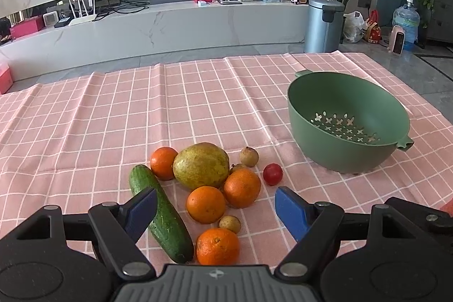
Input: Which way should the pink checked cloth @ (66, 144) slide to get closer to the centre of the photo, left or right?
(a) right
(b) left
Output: (a)
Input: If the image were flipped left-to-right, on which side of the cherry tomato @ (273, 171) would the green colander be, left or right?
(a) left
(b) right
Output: (a)
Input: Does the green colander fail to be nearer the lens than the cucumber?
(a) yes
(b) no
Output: (a)
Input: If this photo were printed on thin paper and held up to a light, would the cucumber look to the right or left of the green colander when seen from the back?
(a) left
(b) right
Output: (b)
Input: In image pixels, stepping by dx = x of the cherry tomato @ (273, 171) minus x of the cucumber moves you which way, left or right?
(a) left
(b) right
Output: (b)
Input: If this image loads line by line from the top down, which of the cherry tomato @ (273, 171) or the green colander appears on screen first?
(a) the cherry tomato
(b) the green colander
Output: (b)
